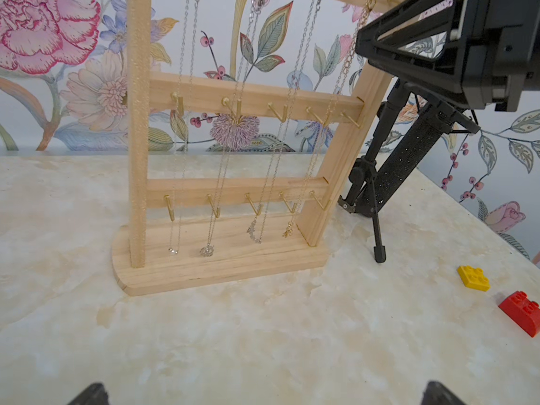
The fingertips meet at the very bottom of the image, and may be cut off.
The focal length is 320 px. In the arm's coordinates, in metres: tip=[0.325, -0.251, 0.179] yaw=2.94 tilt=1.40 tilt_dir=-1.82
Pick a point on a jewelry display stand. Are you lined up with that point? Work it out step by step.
Jewelry display stand: at (140, 142)
Where the gripper would land if lowered vertically: below the picture
Error right in the picture ≈ -0.091 m
Error up in the picture ≈ 0.174 m
Picture right, in the arm's axes = (cos(yaw), sin(yaw)) = (cos(2.94), sin(2.94)) = (-0.980, 0.200)
Picture up, in the arm's axes = (-sin(yaw), cos(yaw)) = (-0.200, -0.980)
Move = error right × picture right + error up × picture up = -0.091 × (-0.980, 0.200) + 0.174 × (-0.200, -0.980) = (0.054, -0.189) m
Target = tip + move = (0.325, -0.251) + (0.054, -0.189) = (0.379, -0.440) m
Length of the move = √(0.054² + (-0.189)²) = 0.197 m
Lined up (within 0.02 m)? 0.197 ≥ 0.02, so no
